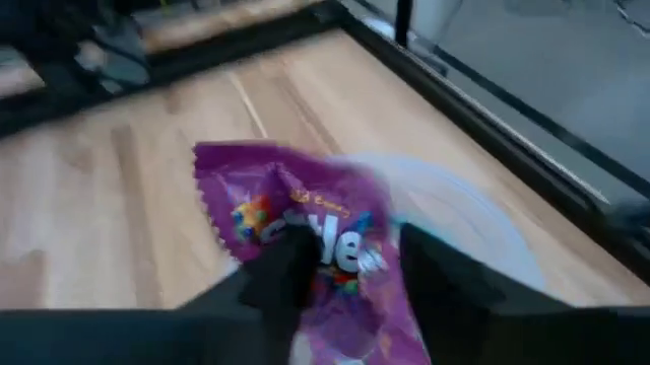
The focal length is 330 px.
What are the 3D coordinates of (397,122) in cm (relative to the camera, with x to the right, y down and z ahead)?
(7.9, -6.6, 35.7)

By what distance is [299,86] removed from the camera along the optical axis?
0.415 m

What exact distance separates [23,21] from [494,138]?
511 millimetres

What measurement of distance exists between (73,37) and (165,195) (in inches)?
9.13

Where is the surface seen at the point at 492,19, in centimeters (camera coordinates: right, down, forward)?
(82.0, -80.0, 160.0)

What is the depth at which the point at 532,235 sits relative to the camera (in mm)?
263

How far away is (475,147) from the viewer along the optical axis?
0.325 meters

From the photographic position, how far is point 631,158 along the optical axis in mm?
1301

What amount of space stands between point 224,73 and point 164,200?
212 millimetres

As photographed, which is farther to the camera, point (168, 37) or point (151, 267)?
point (168, 37)

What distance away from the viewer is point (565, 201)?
0.270m

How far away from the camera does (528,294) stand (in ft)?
0.204

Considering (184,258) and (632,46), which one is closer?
(184,258)

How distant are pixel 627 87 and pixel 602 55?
16.6cm

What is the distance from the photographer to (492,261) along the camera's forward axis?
0.252 meters

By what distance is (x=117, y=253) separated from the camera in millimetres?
280

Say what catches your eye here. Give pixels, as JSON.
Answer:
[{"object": "purple candy packet", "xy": [347, 205]}]

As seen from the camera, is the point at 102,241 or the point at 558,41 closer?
the point at 102,241
